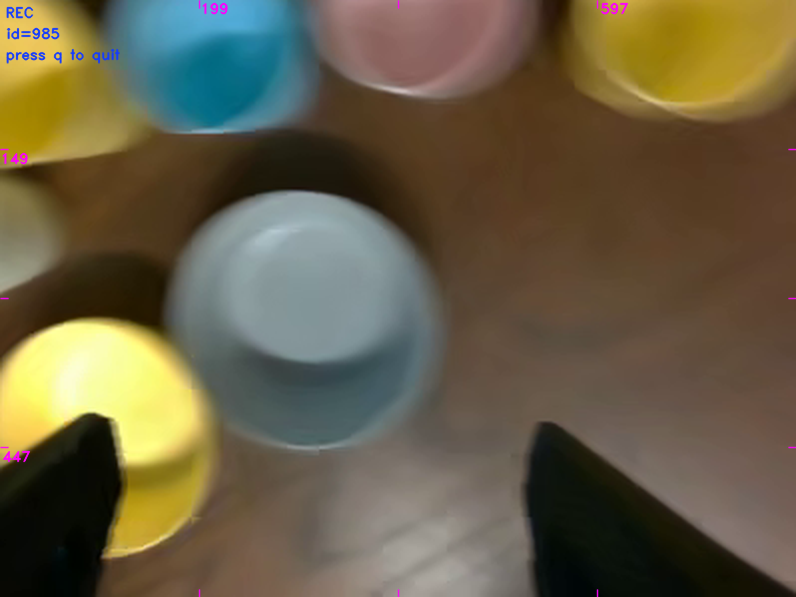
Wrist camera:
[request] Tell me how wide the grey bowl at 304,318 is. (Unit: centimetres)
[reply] 12.4 cm.
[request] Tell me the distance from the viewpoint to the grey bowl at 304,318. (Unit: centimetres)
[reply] 33.9 cm.
